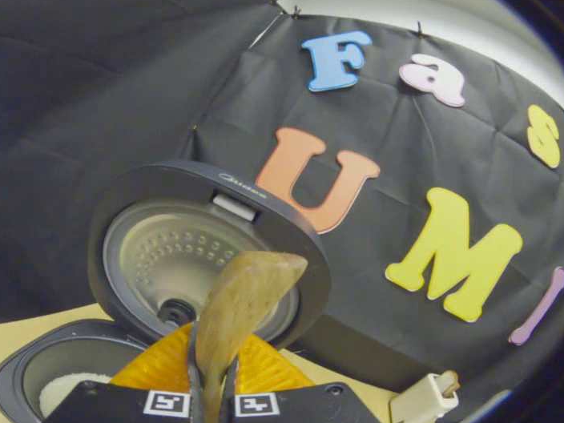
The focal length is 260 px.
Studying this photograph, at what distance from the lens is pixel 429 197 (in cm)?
64.7

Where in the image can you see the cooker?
[62,381]

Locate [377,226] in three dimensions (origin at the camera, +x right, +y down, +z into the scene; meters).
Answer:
(0.259, 0.039, 0.673)

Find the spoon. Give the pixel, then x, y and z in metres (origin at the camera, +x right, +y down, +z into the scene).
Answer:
[241, 303], at (-0.014, 0.039, 0.093)

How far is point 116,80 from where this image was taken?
2.170ft

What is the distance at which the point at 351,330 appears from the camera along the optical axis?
623mm

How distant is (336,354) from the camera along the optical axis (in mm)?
633

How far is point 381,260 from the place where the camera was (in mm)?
649

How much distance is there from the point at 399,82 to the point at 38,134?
4.142 feet

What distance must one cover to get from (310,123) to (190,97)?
41.1 centimetres

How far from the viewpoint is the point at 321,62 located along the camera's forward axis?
0.838 meters

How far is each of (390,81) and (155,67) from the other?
0.788m

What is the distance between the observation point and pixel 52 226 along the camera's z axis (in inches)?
24.99

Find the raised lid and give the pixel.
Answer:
[197, 253]

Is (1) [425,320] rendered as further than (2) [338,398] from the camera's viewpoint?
Yes

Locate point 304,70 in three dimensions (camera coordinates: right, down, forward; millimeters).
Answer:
(121, -584, 853)

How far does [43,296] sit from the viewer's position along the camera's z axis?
2.078 feet

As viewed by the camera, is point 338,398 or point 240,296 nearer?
point 338,398

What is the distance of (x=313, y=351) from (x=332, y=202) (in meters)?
0.477

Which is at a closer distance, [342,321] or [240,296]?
[240,296]
